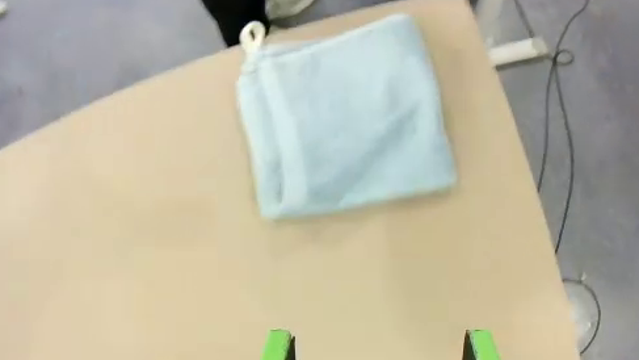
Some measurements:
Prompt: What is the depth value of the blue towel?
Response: 425 millimetres.

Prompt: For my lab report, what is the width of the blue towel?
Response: 185 millimetres.

